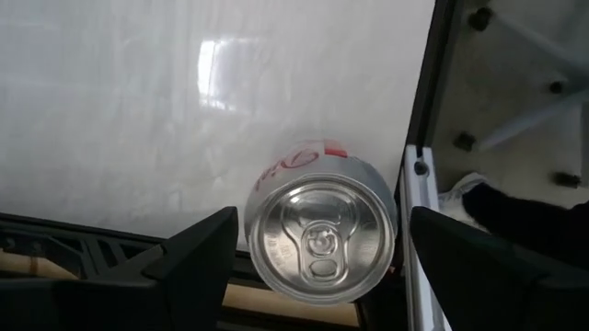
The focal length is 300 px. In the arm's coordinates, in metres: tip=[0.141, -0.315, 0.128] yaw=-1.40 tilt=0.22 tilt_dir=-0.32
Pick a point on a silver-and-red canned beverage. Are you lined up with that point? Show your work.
Silver-and-red canned beverage: pixel (322, 210)
Going straight down, the gripper lands at: (324, 220)
Gap right in the image ≈ -0.001 m
Gap up in the image ≈ 0.004 m
Image right, in the arm's axes = (cos(yaw), sin(yaw)) = (cos(-1.40), sin(-1.40)) = (0.170, -0.985)
Image up, in the arm's axes = (-sin(yaw), cos(yaw)) = (0.985, 0.170)
Move = gap right * image right + gap up * image up = -0.001 * (0.170, -0.985) + 0.004 * (0.985, 0.170) = (0.004, 0.002) m
New position = tip + move = (0.141, -0.315) + (0.004, 0.002) = (0.145, -0.313) m
Length of the move = sqrt(0.004^2 + 0.002^2) = 0.004 m
Lined up (within 0.02 m)? 0.004 < 0.02, so yes
